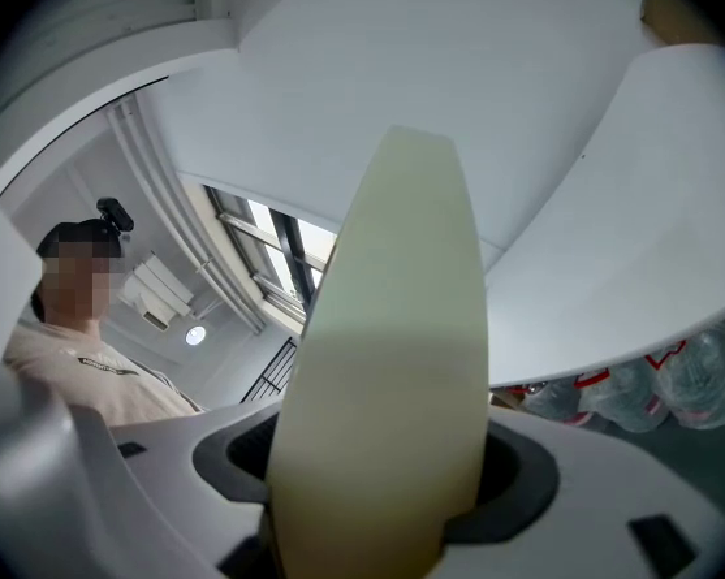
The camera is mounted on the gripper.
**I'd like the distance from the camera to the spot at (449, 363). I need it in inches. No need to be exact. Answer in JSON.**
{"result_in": 3}

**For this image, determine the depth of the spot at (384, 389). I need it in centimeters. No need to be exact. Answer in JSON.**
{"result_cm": 6}

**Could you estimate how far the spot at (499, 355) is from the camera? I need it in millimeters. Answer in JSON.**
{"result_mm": 431}

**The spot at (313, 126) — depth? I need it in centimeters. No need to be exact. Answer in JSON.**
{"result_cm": 82}

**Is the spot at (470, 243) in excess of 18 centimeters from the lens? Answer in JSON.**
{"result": false}

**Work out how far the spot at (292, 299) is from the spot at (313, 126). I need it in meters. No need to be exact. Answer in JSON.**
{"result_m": 3.67}

